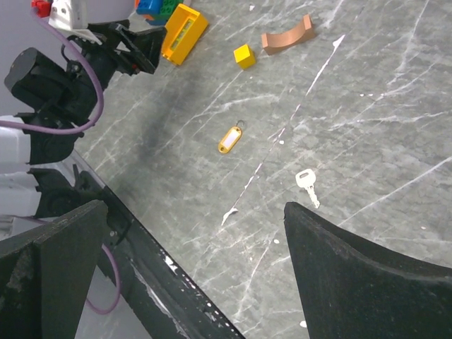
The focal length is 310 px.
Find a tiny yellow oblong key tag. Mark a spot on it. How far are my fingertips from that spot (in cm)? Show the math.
Where the fingertips would meet: at (193, 206), depth ≈ 14.9 cm
Tiny yellow oblong key tag: at (229, 139), depth ≈ 50.0 cm
Ahead = object depth − fingertip depth = 50.0 − 14.9 = 35.1 cm
Right of the fingertips ≈ 4.6 cm
Down from the fingertips ≈ -6.5 cm
Straight-line distance = √(ahead² + right² + down²) = √(35.1² + 4.6² + (-6.5)²) = 36.0 cm
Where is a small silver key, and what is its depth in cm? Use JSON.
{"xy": [306, 183], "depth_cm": 42.1}
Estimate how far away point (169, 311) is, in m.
0.492
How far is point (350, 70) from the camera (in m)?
0.421
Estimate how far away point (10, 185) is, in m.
0.467
